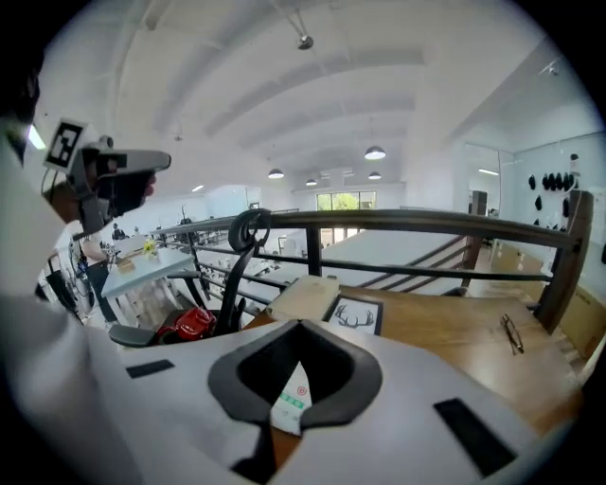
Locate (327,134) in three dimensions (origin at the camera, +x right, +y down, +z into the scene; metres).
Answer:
(0.769, -3.620, 3.876)

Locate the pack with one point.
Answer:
[292, 403]

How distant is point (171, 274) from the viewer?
2.431ft

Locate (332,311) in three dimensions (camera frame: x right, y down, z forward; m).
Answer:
(0.088, 0.192, 0.401)

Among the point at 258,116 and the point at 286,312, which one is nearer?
the point at 286,312

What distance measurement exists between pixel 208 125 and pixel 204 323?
4.758 m

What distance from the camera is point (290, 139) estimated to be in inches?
162.20

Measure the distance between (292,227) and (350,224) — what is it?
0.267 metres

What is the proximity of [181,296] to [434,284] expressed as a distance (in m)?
3.579

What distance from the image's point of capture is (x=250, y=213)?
46.1cm

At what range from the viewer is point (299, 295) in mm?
443

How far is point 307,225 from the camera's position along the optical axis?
615 mm

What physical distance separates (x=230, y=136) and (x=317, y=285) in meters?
5.188

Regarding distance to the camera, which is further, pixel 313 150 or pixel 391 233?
pixel 313 150

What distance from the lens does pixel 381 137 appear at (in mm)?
3807

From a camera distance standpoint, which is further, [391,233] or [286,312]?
[391,233]

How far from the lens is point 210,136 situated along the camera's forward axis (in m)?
3.260

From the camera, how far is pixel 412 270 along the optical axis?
1.570 feet
